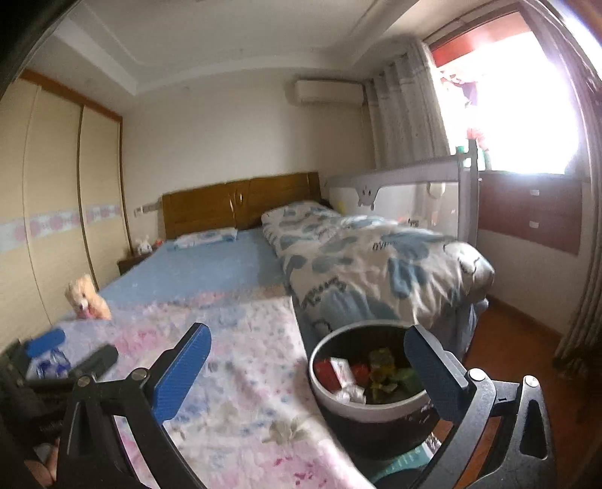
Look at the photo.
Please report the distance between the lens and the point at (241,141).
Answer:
2.27 meters.
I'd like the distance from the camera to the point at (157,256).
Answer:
1.70 meters.
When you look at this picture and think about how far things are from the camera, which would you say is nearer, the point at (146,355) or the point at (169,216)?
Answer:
The point at (146,355).
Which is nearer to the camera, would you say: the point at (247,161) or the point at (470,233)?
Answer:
The point at (470,233).
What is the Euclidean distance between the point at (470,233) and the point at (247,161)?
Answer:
2.27 meters.
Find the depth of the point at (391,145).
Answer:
2.12 meters.
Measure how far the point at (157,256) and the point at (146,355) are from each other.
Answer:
1.65 meters.
